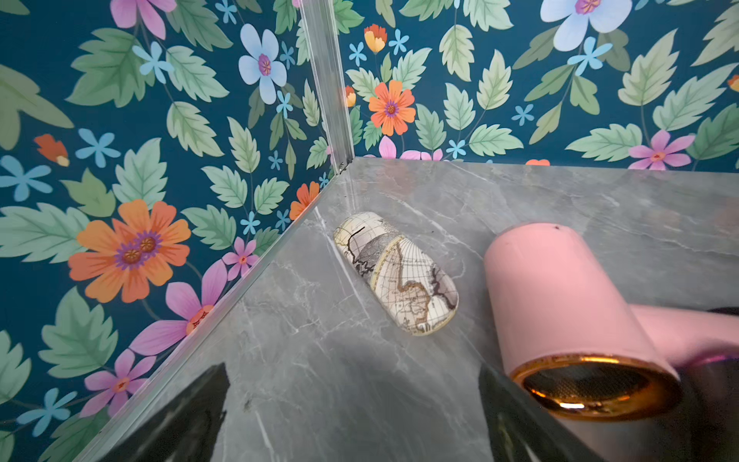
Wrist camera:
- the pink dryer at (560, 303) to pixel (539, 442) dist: 119 millimetres
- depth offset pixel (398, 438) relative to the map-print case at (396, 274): -60 millimetres
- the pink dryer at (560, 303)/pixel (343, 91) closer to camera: the pink dryer at (560, 303)
